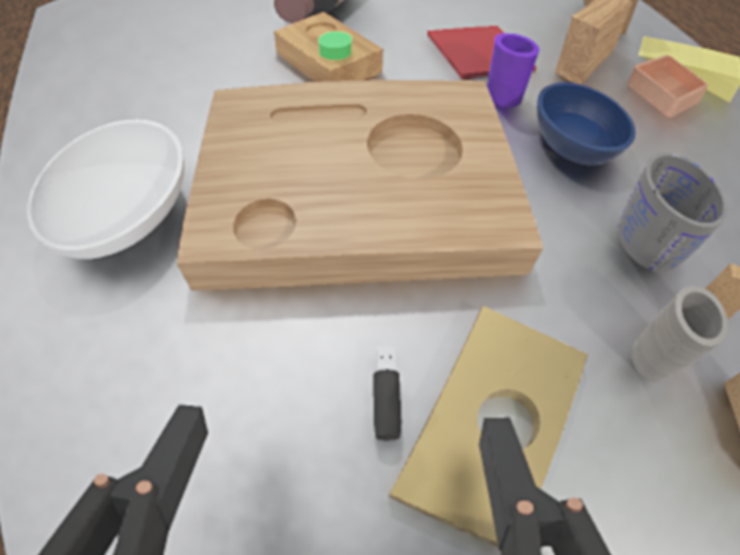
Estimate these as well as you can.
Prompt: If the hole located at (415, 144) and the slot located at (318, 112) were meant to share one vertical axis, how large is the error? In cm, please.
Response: 6

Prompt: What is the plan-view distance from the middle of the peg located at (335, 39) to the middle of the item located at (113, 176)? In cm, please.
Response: 18

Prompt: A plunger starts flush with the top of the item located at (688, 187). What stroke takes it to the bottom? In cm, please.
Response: 4

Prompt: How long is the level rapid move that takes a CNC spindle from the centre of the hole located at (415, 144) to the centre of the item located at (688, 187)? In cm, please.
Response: 15

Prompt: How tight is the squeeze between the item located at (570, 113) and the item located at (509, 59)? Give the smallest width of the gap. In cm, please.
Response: 1

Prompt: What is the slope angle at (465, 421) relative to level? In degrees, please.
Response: 0

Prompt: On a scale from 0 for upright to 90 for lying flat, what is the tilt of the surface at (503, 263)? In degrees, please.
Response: 0

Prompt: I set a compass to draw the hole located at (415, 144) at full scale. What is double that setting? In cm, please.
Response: 5

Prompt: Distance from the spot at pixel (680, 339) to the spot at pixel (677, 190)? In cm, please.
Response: 12

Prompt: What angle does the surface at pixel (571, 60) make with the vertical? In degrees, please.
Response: 0

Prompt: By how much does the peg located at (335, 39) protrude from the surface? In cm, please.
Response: 1

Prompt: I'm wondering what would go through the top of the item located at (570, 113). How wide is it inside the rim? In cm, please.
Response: 6

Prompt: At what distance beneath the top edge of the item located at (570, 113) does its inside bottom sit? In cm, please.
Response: 2

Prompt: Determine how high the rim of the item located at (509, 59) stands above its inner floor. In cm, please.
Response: 4

